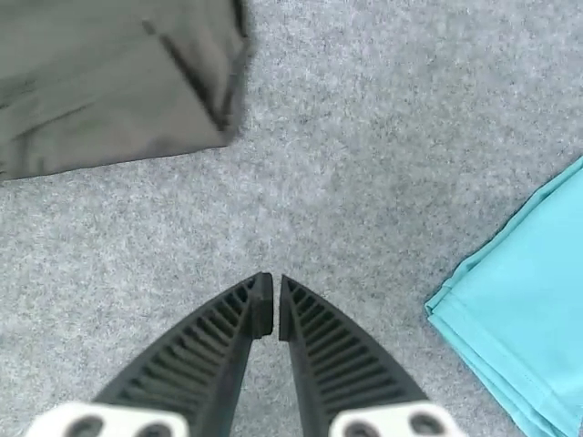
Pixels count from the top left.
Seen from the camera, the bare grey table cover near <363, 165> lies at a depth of 29.7 cm.
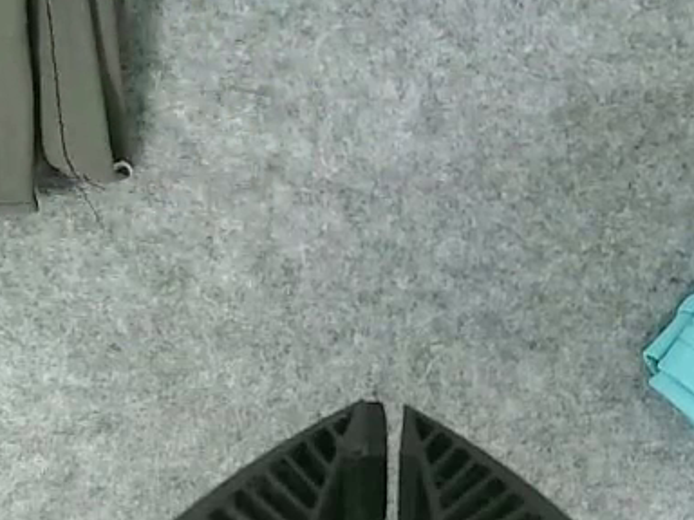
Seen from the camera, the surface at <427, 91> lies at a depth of 27.2 cm.
